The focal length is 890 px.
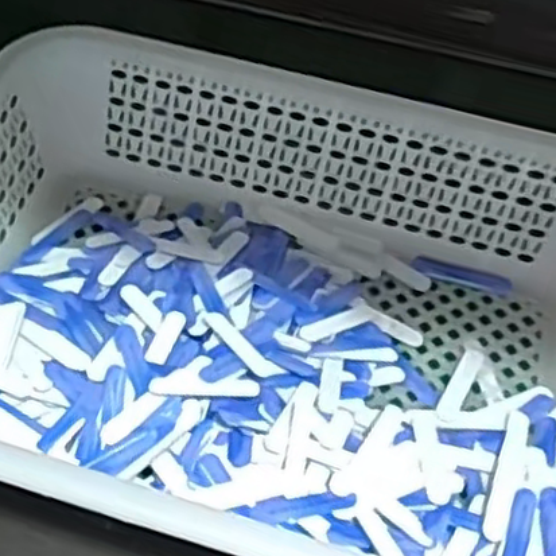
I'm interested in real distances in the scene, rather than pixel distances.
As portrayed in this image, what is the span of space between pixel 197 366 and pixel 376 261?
138 millimetres

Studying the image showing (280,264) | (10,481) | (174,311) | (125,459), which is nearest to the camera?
(10,481)

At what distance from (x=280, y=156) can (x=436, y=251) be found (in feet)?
0.34

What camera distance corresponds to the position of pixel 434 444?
0.44m

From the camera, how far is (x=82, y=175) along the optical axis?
0.53 metres

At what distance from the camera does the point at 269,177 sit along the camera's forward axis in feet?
1.71

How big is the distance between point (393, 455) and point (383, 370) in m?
0.06

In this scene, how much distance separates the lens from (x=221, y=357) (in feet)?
1.42

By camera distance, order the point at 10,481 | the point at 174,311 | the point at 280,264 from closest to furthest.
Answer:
the point at 10,481 → the point at 174,311 → the point at 280,264

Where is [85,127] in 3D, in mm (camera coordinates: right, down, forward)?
(-112, -87, 514)

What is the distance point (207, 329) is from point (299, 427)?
7.0 centimetres

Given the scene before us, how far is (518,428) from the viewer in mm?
452

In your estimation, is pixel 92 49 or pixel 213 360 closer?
pixel 213 360

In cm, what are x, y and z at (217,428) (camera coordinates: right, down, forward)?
(-2.8, 6.9, 40.7)

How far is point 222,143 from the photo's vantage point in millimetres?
511

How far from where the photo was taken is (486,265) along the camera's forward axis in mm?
515

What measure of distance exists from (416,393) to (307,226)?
4.60 inches

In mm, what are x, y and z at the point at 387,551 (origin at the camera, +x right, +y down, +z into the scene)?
(47, 118, 389)

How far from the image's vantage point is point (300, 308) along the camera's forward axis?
47.3 centimetres

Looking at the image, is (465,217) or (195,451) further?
(465,217)

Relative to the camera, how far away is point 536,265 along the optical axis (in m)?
0.51

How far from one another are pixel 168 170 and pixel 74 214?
62 millimetres
